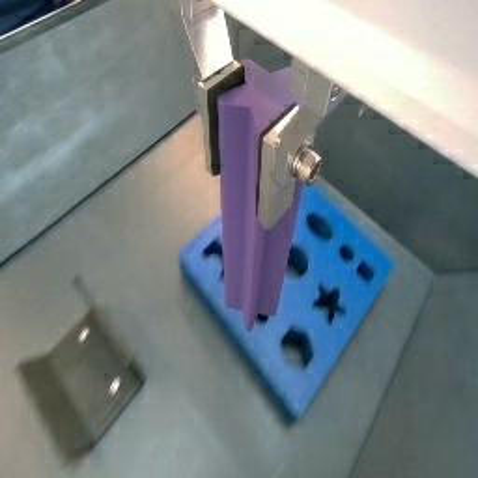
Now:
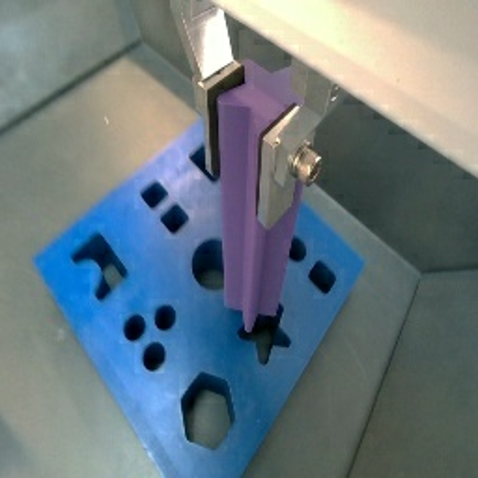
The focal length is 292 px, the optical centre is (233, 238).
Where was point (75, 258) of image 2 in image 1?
[207, 252]
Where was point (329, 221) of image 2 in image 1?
[367, 234]
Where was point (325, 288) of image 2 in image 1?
[368, 279]
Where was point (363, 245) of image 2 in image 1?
[392, 253]
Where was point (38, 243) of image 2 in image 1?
[166, 243]
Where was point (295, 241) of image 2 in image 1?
[346, 248]
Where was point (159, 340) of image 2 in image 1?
hidden
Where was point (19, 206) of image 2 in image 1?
[150, 216]
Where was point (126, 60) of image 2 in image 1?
hidden
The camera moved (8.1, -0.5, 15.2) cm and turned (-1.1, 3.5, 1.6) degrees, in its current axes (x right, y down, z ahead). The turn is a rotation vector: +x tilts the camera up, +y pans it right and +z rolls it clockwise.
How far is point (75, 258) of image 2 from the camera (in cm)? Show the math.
Match in image 1: (207, 252)
Lens distortion: small, but non-square pixels can throw off triangulation
Depth by eye ≈ 27.6 cm
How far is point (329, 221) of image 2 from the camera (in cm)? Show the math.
Match in image 1: (367, 234)
Lens distortion: small
Without the rotation = (367, 234) rotated by (1.1, -3.5, -1.6) degrees = (346, 225)
Disparity in x = 346 - 329 = 17 px
Pixels from centre = 346 - 233 = 113 px
Depth = (focal length · move right - pixels from centre · move ahead) / disparity = (292 · 8.1 - 113 · 15.2) / 17 = (2365.2 - 1717.6) / 17 = 647.6 / 17 = 38.1 cm
